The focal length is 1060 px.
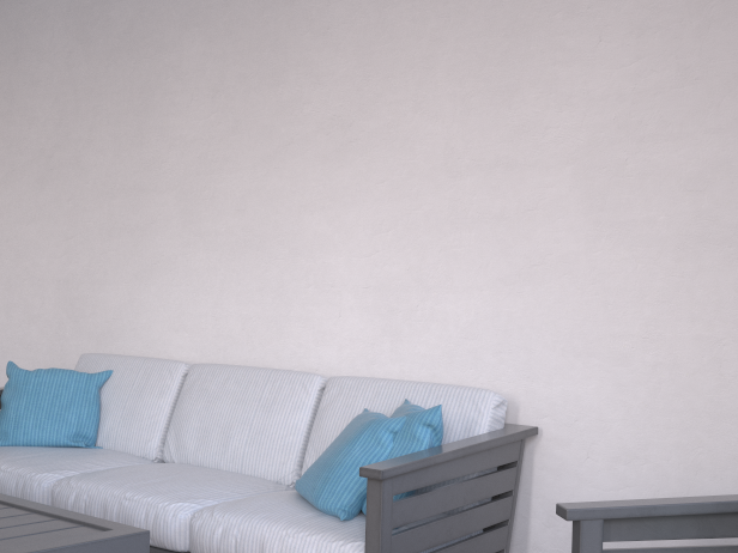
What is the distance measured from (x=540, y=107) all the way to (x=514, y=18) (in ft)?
1.02

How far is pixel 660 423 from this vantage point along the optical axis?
3.09 meters

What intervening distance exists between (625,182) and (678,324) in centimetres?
45

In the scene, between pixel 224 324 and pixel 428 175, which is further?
pixel 224 324

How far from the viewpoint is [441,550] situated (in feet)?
9.49

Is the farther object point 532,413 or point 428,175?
point 428,175

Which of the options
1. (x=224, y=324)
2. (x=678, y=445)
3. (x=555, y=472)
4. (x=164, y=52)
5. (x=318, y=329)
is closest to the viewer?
(x=678, y=445)

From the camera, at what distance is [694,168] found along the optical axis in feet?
10.1

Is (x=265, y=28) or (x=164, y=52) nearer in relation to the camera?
(x=265, y=28)

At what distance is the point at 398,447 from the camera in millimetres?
2961

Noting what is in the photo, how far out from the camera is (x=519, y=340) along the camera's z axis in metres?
3.37

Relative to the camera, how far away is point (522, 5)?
3417mm

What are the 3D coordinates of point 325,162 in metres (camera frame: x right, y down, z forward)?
(-0.16, -0.42, 3.88)

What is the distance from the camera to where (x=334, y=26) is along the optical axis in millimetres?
3875

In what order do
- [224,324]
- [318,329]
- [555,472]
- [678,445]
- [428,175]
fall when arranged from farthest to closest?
1. [224,324]
2. [318,329]
3. [428,175]
4. [555,472]
5. [678,445]

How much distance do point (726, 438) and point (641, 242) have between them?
599mm

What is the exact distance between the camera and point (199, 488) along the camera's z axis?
10.8ft

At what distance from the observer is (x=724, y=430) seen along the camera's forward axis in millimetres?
2988

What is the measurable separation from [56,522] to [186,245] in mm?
1984

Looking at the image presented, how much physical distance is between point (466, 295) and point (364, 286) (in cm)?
42

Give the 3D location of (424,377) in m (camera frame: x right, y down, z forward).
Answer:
(0.18, 0.34, 3.58)

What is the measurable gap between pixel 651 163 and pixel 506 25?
26.7 inches

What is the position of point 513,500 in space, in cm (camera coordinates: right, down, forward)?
(43, 67, 320)
